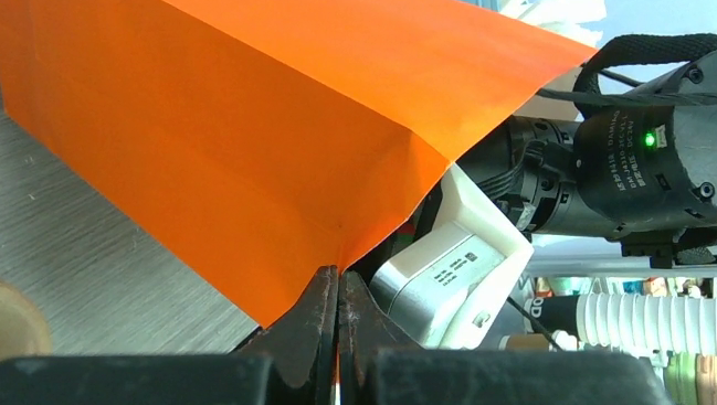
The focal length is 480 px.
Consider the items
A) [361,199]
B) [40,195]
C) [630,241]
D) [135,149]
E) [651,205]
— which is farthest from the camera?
[40,195]

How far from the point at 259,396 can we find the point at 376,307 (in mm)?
72

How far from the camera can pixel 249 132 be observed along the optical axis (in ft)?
0.515

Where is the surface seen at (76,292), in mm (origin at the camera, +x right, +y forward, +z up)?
(-182, 299, -58)

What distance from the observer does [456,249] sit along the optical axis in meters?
0.155

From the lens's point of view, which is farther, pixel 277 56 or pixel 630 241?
pixel 630 241

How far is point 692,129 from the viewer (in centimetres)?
14.9

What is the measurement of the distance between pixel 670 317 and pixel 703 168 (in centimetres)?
71.4

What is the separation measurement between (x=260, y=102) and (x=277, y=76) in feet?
0.038

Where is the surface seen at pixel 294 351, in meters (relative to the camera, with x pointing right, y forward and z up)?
(-0.011, 0.080, -0.025)

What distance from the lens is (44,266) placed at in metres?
0.286

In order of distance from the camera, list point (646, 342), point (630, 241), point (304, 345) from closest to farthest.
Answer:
point (304, 345) < point (630, 241) < point (646, 342)

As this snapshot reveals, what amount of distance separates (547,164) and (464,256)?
7.9 centimetres

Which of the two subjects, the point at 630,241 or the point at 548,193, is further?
the point at 630,241

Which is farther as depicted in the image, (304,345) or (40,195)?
(40,195)

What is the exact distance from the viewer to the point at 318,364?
7.4 centimetres

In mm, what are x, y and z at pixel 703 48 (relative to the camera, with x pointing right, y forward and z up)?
(120, 170, 54)

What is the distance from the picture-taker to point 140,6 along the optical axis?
168mm

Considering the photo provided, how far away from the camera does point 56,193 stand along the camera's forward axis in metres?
0.296

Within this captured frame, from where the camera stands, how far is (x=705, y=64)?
5.95 inches

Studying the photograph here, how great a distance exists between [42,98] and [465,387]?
27.5 centimetres

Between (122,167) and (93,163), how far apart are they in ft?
0.090

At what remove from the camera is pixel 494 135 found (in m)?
0.211
